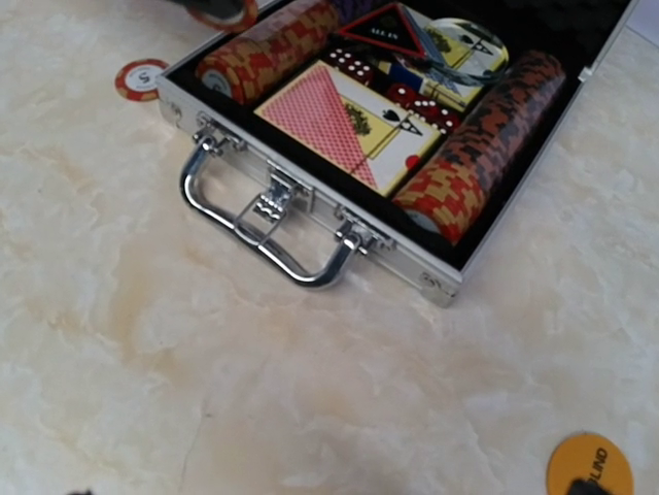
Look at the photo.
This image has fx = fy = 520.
Looking at this photo, what's the depth of the surface at (472, 205) (cm)? -> 25.7
How far off is the surface at (20, 405) from whoever took this picture (cm)? -> 21.7
Depth of the surface at (167, 356) from the viewer (cm)? -> 24.0
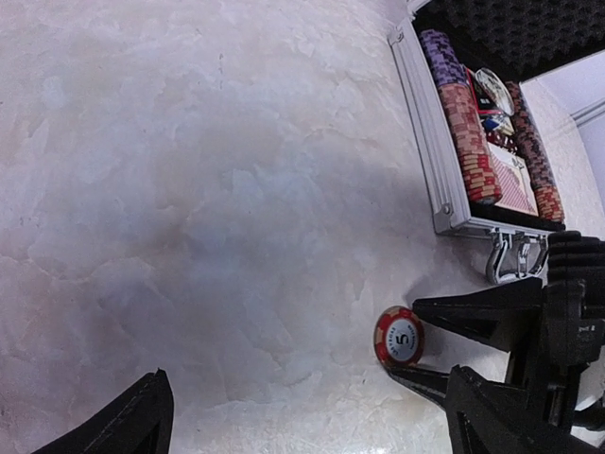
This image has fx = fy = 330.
Looking at this photo, what's the depth of the surface at (330, 202) (cm)? -> 19.8
How far off is the surface at (240, 170) from whoever took this picture (cm)? -> 17.8
Depth of the surface at (352, 411) from the viewer (cm)? -> 16.5
